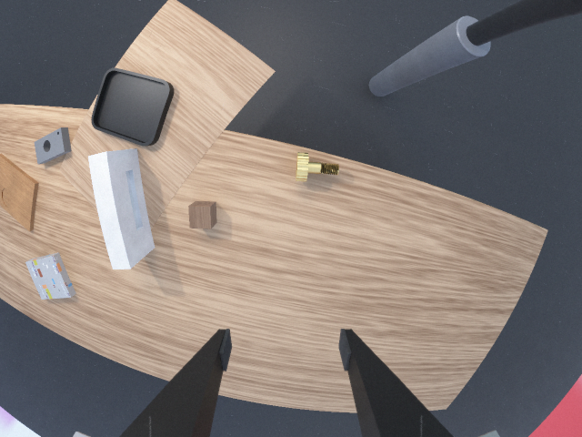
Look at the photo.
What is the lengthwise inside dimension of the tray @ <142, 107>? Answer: 147 mm.
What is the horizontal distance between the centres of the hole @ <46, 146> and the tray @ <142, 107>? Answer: 237 mm.
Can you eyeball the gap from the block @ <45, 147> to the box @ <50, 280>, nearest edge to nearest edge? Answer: 221 mm.
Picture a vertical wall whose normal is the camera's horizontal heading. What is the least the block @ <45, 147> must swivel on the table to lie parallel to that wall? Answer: 9°.
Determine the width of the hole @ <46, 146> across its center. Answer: 27 mm.
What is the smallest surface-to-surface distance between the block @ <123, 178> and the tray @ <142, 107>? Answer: 12 mm.
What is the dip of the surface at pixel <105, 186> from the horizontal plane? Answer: 0°.
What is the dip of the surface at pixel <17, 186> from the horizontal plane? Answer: 0°.
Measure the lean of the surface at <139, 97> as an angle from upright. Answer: 90°.
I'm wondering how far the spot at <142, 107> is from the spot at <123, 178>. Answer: 139 mm.
